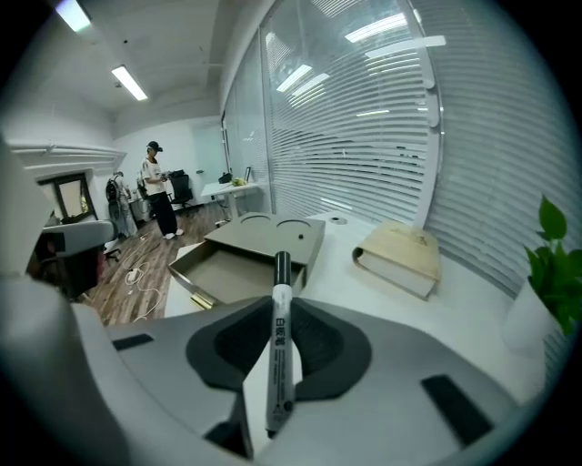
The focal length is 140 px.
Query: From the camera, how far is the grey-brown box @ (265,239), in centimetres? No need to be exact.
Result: Roughly 27 centimetres.
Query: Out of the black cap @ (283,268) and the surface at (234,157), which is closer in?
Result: The black cap @ (283,268).
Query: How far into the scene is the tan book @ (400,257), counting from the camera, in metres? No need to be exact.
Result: Roughly 0.20 metres.
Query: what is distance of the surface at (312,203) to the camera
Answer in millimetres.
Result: Roughly 750 millimetres.
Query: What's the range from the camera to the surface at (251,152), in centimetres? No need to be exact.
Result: Roughly 143 centimetres.
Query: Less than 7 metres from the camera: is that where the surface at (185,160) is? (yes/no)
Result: Yes.
